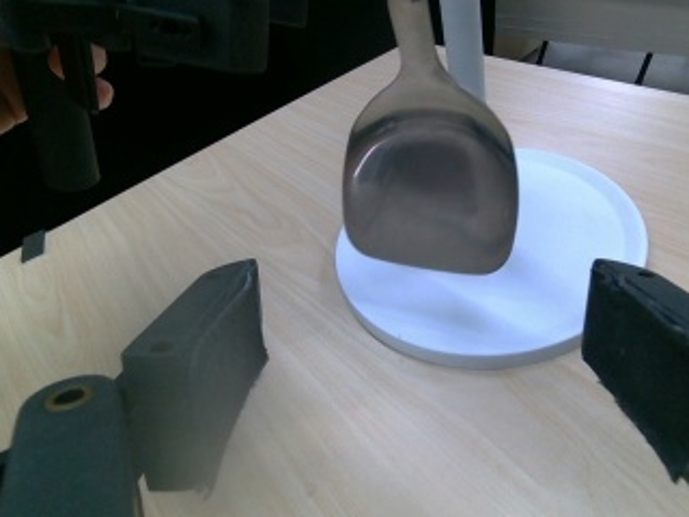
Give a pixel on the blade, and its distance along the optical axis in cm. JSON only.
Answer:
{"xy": [433, 194], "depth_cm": 22.3}

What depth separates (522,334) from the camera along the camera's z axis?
0.251m

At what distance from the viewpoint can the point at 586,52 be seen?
1702 mm

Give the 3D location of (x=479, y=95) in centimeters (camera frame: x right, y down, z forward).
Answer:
(7.2, -8.7, 24.5)

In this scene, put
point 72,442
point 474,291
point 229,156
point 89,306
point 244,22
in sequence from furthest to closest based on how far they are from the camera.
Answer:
point 229,156 → point 89,306 → point 474,291 → point 244,22 → point 72,442

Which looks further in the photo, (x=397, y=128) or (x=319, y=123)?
(x=319, y=123)

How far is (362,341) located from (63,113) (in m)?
0.204

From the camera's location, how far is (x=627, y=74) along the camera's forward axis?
1.517m

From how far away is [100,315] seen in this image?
0.381 m

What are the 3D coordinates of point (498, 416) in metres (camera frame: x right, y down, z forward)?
(0.079, 0.081, 0.234)

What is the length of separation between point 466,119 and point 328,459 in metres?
0.182

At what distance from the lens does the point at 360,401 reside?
26.3cm

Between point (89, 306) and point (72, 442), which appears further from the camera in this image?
point (89, 306)

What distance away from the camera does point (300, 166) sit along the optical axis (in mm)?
470

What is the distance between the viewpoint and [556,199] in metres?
0.323

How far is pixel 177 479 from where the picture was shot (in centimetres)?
7.3

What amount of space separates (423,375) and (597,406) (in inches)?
3.58

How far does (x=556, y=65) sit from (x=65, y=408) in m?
1.958
